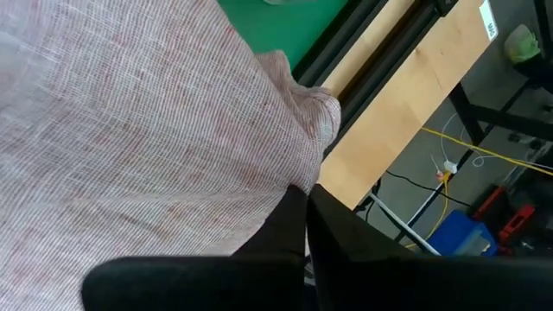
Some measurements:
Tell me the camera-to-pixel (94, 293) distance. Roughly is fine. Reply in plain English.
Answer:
Roughly 35 millimeters from the viewpoint.
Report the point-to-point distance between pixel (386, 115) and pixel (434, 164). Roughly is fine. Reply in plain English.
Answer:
I get 1705 millimeters.
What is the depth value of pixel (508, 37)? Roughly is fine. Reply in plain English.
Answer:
I'd say 1495 millimeters.
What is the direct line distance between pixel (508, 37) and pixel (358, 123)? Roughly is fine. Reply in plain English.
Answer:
Best guess: 1793 millimeters.
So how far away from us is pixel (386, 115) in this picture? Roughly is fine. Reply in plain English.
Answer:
I'd say 301 millimeters.
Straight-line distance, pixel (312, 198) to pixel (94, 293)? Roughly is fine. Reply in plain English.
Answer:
Around 67 millimeters.
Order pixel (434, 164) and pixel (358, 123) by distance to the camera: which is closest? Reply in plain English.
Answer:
pixel (358, 123)
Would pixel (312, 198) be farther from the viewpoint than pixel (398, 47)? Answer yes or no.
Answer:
No.
